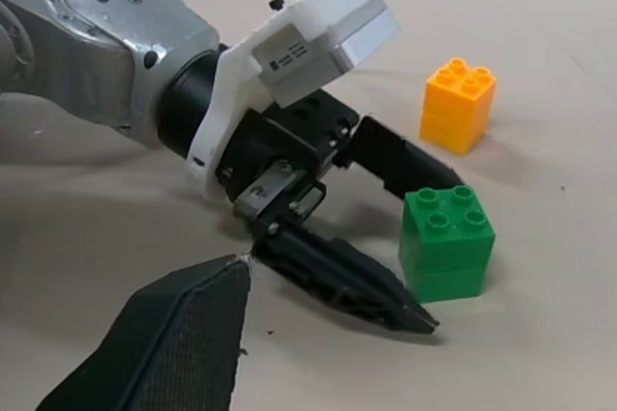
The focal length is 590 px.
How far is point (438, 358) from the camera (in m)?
0.22
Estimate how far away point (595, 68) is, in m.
0.44
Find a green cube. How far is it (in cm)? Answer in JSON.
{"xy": [447, 242], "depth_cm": 22.4}
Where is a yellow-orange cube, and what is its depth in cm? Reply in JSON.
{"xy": [460, 101], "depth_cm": 31.0}
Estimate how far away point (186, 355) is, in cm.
7.2
